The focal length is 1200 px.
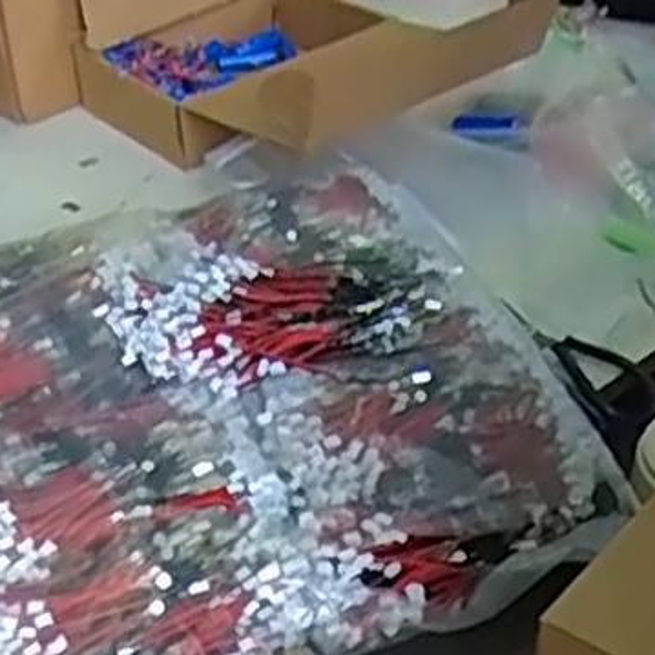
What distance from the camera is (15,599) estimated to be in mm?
488

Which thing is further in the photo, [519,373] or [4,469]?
[519,373]

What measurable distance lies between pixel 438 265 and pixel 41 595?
0.314 m

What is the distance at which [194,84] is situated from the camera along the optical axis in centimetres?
91.0

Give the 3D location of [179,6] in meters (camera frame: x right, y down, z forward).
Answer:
(-0.125, -0.271, 1.016)

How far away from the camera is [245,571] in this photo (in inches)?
19.77

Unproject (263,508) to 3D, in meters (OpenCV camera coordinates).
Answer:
(-0.028, 0.081, 0.531)

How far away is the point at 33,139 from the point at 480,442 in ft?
1.760

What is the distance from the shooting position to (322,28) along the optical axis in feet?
3.546

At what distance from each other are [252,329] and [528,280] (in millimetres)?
213

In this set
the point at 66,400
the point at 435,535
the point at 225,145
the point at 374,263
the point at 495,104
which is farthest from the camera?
the point at 495,104

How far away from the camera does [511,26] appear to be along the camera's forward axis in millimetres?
816

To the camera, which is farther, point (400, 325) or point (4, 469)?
point (400, 325)

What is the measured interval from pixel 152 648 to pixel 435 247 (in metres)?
0.329

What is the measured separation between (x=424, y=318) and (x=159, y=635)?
0.233 m

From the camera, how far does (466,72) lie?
795 mm

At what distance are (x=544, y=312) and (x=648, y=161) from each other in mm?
175

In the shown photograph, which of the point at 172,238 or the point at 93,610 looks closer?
the point at 93,610

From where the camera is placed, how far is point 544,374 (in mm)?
617

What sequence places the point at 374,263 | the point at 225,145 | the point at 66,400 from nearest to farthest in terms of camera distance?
the point at 66,400 → the point at 374,263 → the point at 225,145

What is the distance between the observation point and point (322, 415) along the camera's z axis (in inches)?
22.55

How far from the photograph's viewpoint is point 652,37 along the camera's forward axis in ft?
3.624

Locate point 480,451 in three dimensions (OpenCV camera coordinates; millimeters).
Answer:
(73, 59, 573)
